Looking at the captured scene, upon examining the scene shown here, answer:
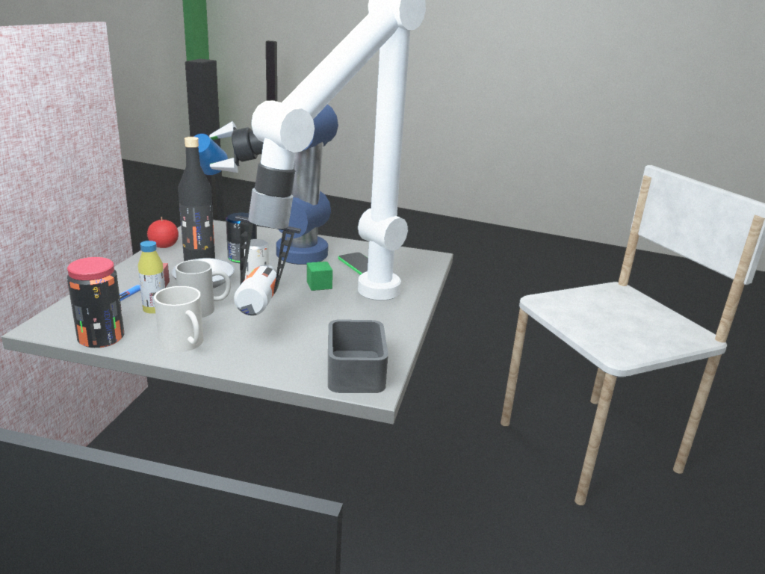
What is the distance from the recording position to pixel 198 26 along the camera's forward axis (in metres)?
4.068

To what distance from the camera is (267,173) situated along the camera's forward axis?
111.5cm

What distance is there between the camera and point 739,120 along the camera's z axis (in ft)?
10.795

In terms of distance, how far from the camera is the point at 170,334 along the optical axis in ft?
3.868

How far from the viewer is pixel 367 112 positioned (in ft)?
13.133

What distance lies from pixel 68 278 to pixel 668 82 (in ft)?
10.467

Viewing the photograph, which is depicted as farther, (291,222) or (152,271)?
(291,222)

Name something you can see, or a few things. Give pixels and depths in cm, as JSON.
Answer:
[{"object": "mug", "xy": [178, 318], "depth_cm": 116.7}, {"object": "block", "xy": [319, 276], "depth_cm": 145.7}]

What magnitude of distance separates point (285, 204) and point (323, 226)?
2633 mm

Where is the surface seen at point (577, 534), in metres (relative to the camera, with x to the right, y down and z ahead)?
(0.521, 0.660, 1.701)

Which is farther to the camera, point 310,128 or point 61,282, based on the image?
point 61,282

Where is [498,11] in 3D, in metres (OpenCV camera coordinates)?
(0.639, -1.513, 3.509)

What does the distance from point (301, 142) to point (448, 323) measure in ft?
5.695

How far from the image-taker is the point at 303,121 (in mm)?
1097

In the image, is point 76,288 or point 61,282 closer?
point 76,288

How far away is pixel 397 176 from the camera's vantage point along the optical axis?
1.353m

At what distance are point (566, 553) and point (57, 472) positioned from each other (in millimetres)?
1314

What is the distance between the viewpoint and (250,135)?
5.340 feet
